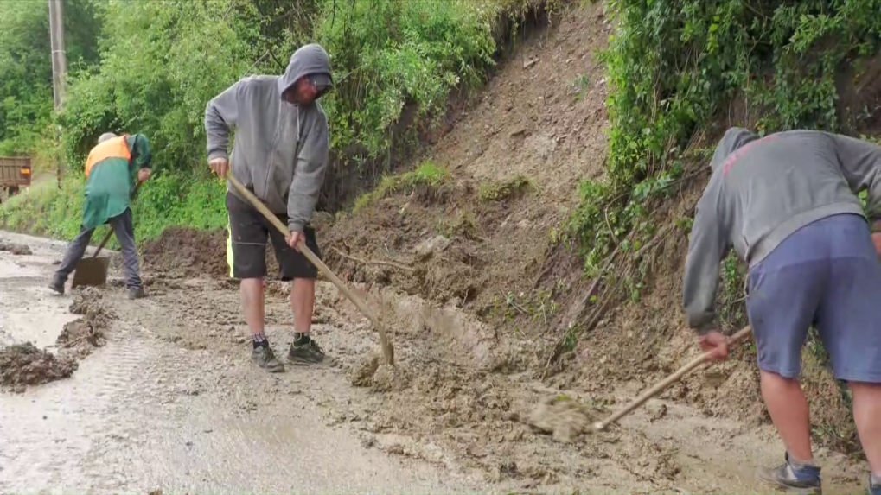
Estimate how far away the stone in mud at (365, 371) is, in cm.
455.1
